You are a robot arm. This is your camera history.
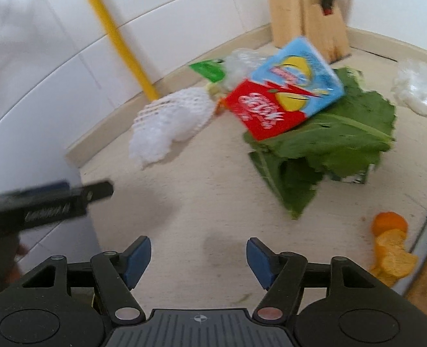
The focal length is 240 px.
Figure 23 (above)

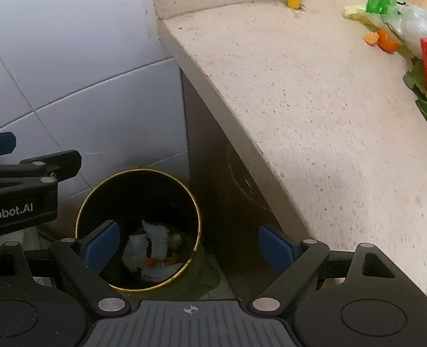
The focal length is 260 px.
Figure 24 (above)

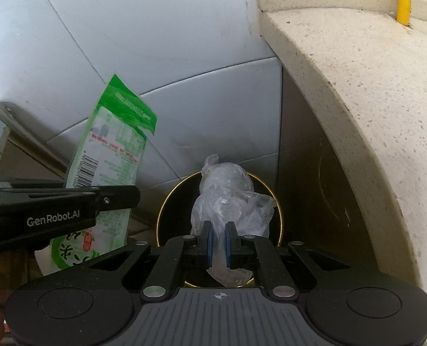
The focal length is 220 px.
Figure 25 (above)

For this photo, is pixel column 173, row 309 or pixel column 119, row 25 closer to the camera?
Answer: Pixel column 173, row 309.
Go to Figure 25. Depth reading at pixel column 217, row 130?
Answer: 34.4 cm.
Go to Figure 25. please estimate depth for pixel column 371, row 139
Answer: 9.0 cm.
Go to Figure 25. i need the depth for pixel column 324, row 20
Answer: 14.9 cm.
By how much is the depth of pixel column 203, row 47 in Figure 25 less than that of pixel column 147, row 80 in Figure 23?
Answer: 15.8 cm.
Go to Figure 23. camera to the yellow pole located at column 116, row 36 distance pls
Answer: 32.2 cm.
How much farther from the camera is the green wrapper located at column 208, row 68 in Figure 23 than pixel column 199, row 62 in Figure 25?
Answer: 8.7 cm.
